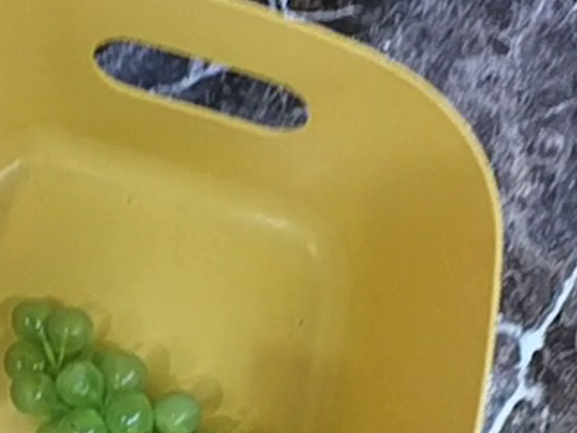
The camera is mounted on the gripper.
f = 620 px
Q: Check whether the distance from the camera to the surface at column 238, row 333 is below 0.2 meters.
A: no
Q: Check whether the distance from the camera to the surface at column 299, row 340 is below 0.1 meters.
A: no
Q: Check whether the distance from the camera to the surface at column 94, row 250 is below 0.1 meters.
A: no
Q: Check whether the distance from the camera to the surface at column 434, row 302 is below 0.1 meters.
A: no
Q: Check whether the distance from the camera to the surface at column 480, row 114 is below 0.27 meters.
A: no
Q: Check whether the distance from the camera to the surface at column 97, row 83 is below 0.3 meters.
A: yes
